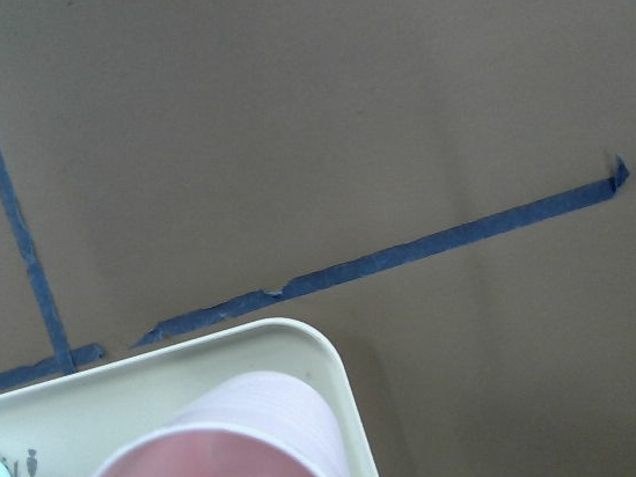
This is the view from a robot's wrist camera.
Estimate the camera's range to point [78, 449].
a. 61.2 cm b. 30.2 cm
b
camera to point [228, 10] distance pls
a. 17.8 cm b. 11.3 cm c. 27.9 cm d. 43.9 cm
c
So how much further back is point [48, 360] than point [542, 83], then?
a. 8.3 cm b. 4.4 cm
b
